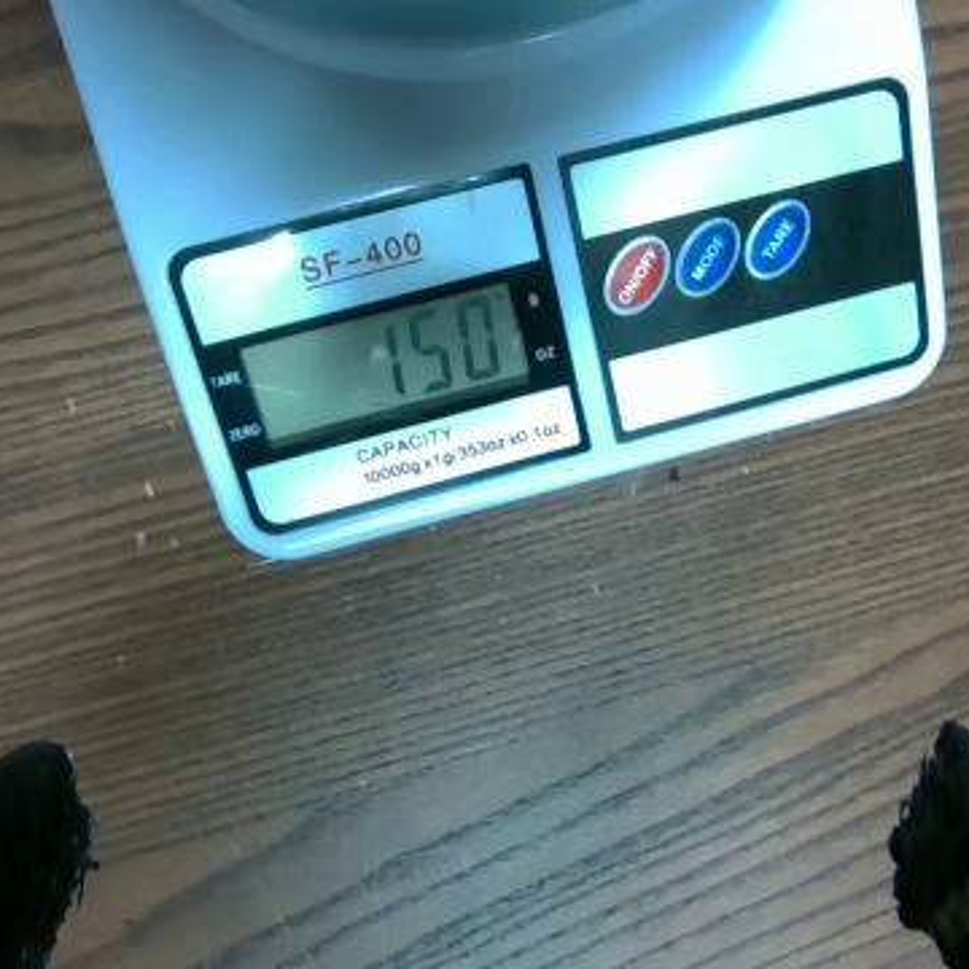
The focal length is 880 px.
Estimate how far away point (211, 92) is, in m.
0.150
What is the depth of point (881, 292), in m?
0.175
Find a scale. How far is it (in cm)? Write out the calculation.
Position in the image: (528, 230)
Opposite edges: (141, 278), (940, 278)
Apparent span = 940 - 141 = 799 px
Physical span ~ 15.4 cm
Depth = focal length * physical span / apparent span = 880 * 15.4 / 799 = 17.0 cm
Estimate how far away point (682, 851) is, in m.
0.210
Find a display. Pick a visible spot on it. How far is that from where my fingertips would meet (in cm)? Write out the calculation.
Where the fingertips would meet: pixel (504, 796), depth ~ 9.5 cm
Display: pixel (429, 353), depth ~ 16.7 cm
Ahead = object depth - fingertip depth = 16.7 - 9.5 = 7.2 cm
Right of the fingertips ~ -1.5 cm
Down from the fingertips ~ -5.9 cm
Total distance = sqrt(ahead**2 + right**2 + down**2) = sqrt(7.2**2 + (-1.5)**2 + (-5.9)**2) = 9.4 cm
